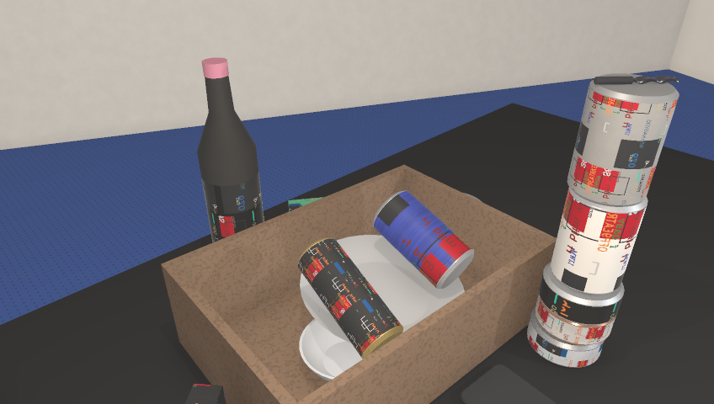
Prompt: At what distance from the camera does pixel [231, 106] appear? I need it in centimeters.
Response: 64.8

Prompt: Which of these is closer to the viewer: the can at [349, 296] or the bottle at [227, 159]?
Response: can

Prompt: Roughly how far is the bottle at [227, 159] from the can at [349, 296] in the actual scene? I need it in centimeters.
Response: 24.4

